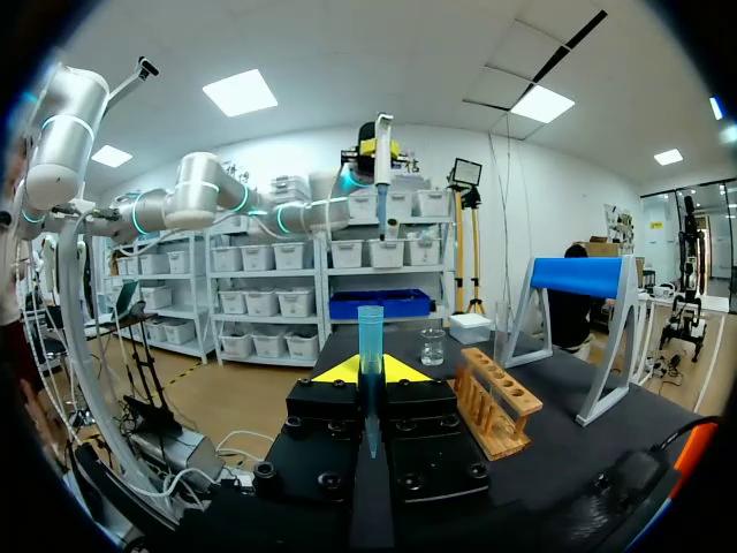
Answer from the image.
1. If you stretched a string from the point at (498, 377) straight to the point at (433, 70), how long would it be?
1) 2.25 m
2) 0.74 m
3) 1.55 m
4) 1.07 m
1)
2. Measure the point at (212, 398) to the point at (397, 350), straight line.
1) 1.73 m
2) 3.08 m
3) 0.97 m
4) 5.47 m
1)
3. is the point at (198, 135) nearer to camera compared to the point at (212, 418)
1) No
2) Yes
1)
4. I want the depth gap: how far behind the point at (397, 350) is the point at (212, 398)?
1) 0.37 m
2) 0.72 m
2)
5. Is the point at (498, 377) or is the point at (555, 142) the farther one from the camera?
1) the point at (555, 142)
2) the point at (498, 377)
1)
6. Let me know the depth of the point at (433, 70).
1) 2.58 m
2) 1.53 m
2)
